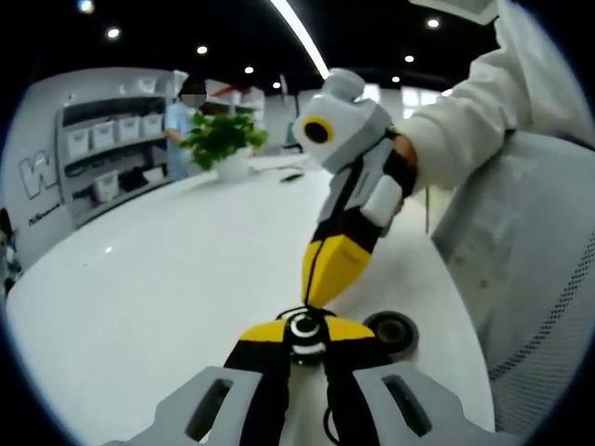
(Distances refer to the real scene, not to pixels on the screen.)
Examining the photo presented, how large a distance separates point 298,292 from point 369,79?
18.341 feet

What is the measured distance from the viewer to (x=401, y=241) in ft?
0.791

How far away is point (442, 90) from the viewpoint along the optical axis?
3273mm

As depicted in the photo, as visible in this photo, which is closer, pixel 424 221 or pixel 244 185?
pixel 424 221

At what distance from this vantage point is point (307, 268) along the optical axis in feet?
0.458

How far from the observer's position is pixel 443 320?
0.384 ft

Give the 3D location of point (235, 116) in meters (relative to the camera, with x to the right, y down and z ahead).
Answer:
(-0.257, -0.439, 0.708)

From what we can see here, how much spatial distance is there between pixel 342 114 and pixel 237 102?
386.7 centimetres

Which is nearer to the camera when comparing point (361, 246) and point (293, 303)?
point (361, 246)

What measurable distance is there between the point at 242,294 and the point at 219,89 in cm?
439.6

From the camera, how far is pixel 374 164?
5.28 inches

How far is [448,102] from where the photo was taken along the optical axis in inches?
5.71

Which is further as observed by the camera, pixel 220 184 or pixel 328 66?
pixel 328 66

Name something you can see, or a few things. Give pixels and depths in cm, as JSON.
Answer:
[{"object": "metal wheel", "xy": [306, 328], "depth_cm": 11.5}]

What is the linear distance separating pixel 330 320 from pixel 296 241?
16.2cm

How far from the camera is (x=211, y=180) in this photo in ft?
2.817

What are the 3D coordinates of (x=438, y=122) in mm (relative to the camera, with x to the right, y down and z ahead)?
(144, -105, 148)

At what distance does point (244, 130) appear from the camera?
679 millimetres
